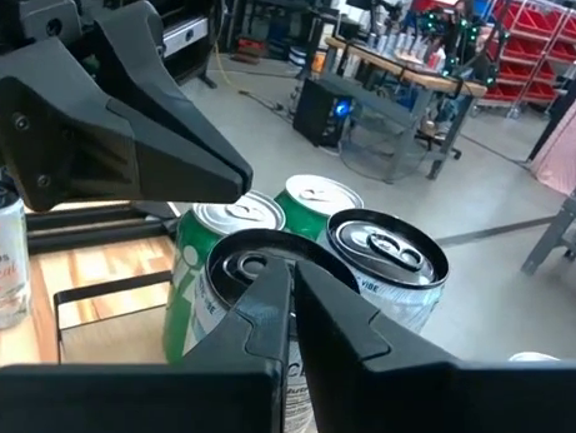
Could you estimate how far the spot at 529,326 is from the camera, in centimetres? 210.6 centimetres
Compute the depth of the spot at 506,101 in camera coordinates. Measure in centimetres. 570.7 centimetres
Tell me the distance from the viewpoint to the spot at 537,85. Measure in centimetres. 569.9 centimetres
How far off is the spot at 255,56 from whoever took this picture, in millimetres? 5304 millimetres
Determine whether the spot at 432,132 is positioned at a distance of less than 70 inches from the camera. no
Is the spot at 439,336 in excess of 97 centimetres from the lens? yes
